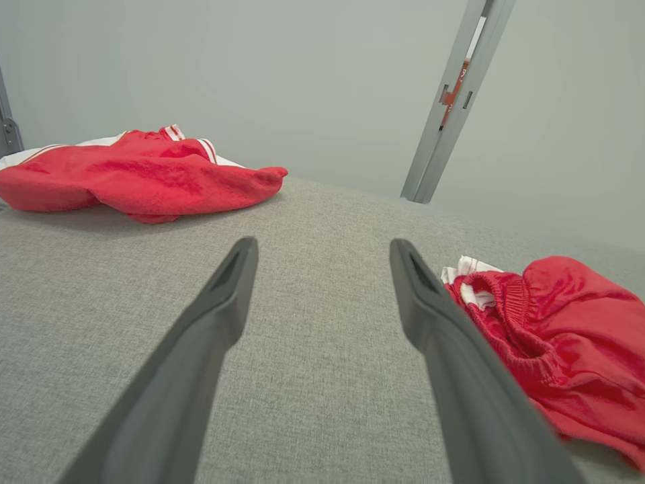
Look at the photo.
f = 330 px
Estimate how far from the lens point [57, 371] is. [cm] Format: JSON Answer: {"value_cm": 18.7}
Is point [60, 388] in excess of 7cm from the lens? Format: JSON Answer: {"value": true}
Is point [435, 21] nearer the camera than point [344, 279] is? Format: JSON Answer: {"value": false}
What's the camera depth reading for point [641, 61] in cm? Format: JSON Answer: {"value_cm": 60.1}
need distance point [39, 218] to point [57, 371]
[cm] Format: JSON Answer: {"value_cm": 18.0}
